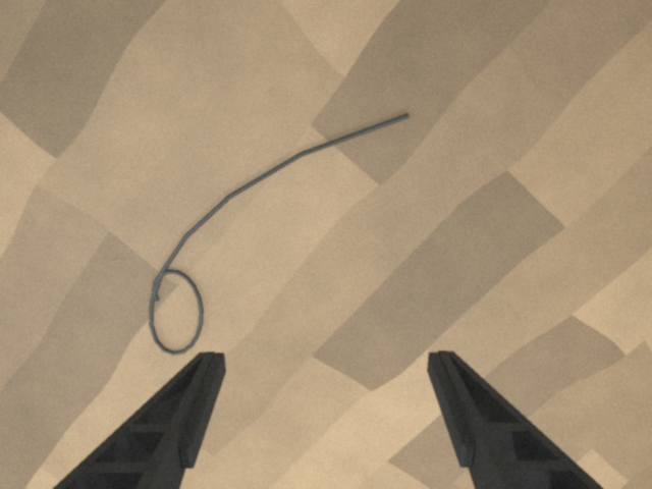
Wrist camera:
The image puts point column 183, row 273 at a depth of 294 mm.
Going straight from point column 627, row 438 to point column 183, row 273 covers 343 mm.
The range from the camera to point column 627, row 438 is 334 mm.
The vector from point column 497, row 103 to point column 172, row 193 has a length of 199 mm.
